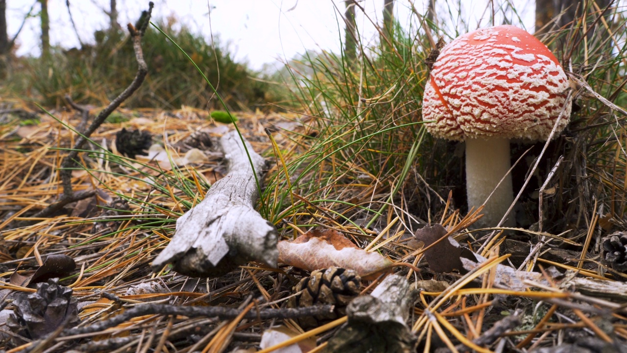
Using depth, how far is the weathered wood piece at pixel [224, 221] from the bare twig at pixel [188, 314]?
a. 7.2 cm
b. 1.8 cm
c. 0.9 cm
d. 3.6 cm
d
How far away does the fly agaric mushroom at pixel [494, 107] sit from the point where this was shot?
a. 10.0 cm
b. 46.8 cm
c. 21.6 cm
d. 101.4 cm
c
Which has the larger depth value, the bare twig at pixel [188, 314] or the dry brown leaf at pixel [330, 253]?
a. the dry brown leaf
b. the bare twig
a
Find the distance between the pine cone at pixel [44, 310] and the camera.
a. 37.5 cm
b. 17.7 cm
b
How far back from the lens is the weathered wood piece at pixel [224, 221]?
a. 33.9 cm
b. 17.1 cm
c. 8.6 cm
b
